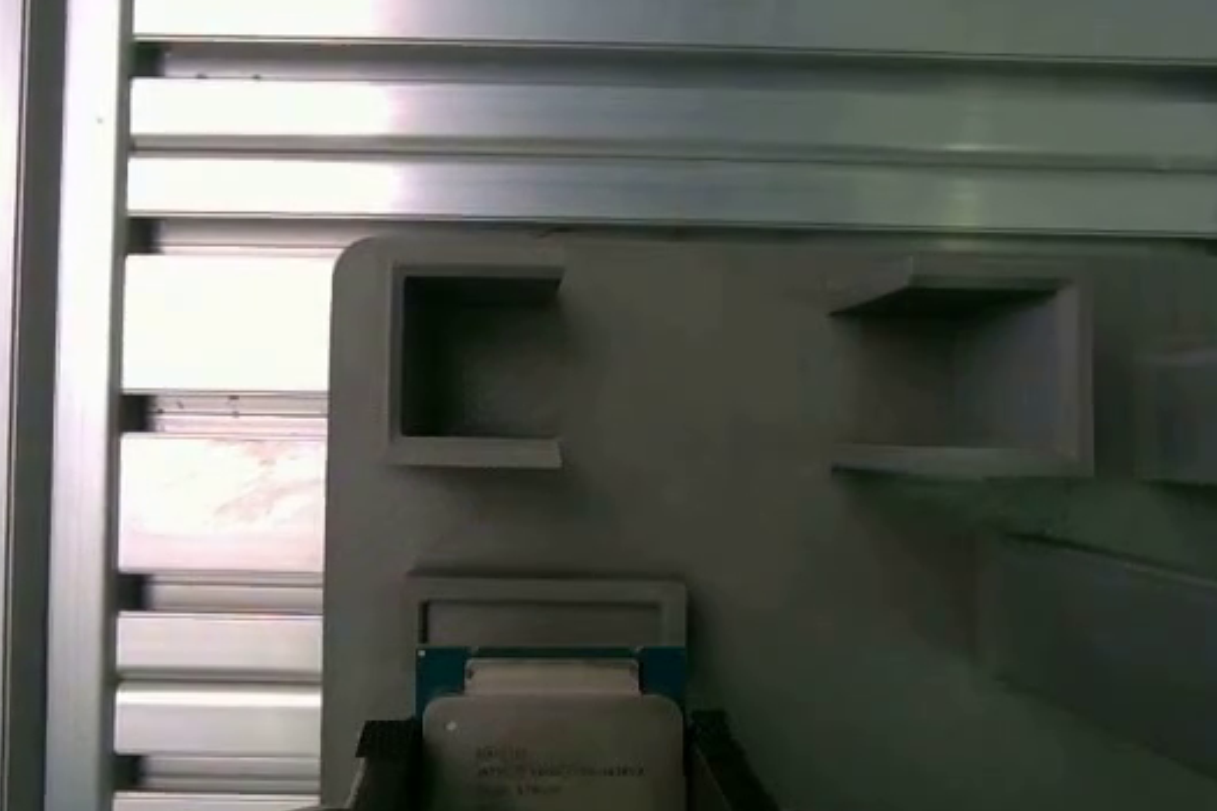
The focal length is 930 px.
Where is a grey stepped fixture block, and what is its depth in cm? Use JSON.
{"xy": [967, 352], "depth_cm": 19.2}
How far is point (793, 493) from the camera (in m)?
0.20
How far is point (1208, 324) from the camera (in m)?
0.20
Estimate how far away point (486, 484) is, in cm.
19.9
